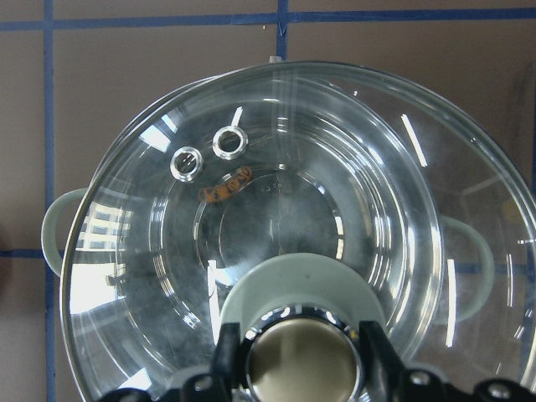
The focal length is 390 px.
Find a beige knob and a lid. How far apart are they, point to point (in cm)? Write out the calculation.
Beige knob: pixel (302, 360), depth: about 13.1 cm
Lid: pixel (144, 276), depth: about 22.5 cm
Offset across the image: about 8.5 cm
Depth offset = 22.5 - 13.1 = 9.4 cm
Straight-line distance = sqrt(offset across the image^2 + depth offset^2) = sqrt(8.5^2 + 9.4^2) = 12.7 cm
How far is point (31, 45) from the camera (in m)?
0.399
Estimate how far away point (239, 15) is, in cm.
37.7
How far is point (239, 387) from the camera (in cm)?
13.0
